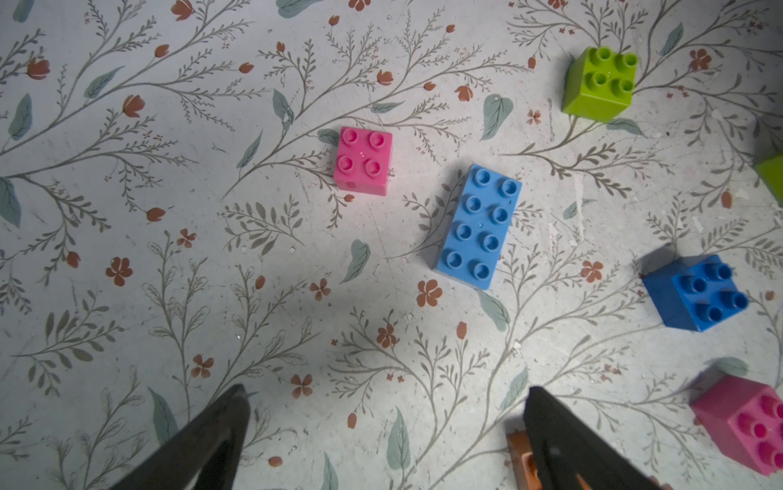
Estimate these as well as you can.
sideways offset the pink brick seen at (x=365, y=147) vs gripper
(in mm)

left by 16 millimeters

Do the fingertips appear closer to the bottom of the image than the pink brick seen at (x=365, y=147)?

yes

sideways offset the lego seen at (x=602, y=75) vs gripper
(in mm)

right by 127 millimeters

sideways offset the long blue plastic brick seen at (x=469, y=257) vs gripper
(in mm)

right by 44 millimeters

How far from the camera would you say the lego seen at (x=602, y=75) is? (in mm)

166 millimeters

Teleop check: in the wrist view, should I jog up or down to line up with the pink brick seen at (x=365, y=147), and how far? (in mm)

up by 63 millimeters

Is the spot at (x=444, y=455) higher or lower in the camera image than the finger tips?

lower

